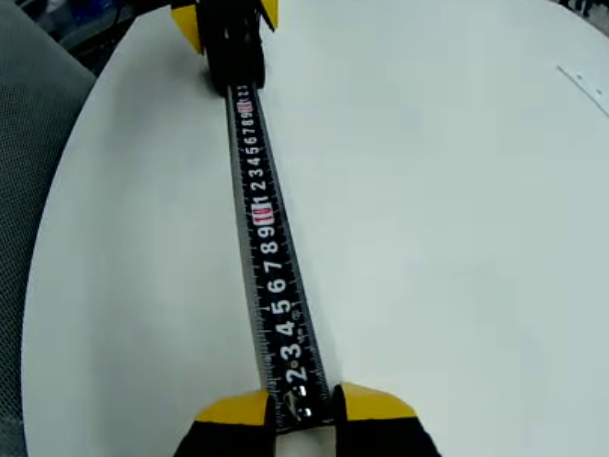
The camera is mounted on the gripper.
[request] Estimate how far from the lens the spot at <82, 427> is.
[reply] Looks like 11.4cm.
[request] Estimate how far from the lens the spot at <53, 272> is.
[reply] Looks like 16.7cm.
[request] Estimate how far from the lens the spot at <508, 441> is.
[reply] Looks like 10.1cm.
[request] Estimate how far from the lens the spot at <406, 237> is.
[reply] Looks like 16.3cm.
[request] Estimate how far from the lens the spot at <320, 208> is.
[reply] Looks like 17.7cm.
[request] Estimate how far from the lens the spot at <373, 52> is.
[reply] Looks like 27.5cm.
